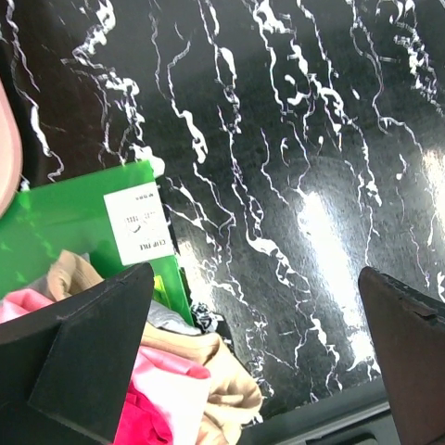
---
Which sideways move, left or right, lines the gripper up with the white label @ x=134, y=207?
Left.

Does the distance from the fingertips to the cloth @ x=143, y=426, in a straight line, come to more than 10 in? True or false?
False.

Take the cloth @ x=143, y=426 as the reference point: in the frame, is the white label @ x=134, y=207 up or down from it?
Up.

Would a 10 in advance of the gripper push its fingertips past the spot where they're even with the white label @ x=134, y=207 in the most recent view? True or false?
True.

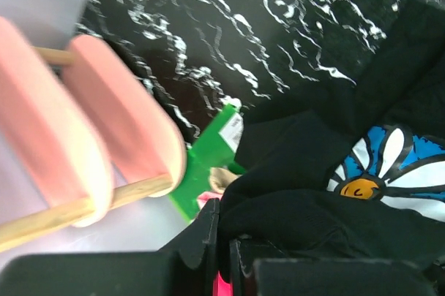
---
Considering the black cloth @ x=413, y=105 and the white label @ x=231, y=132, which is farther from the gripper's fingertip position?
The white label.

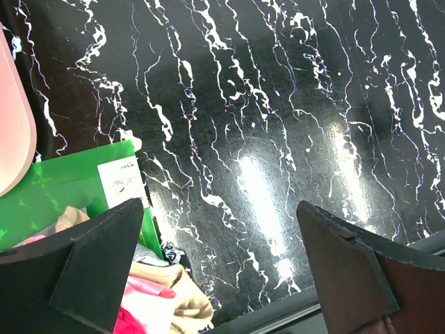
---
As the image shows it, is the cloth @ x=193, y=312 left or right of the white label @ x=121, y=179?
Right.

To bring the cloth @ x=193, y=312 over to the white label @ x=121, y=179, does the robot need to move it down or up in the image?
Up.

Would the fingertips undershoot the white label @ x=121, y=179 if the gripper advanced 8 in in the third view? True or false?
False.

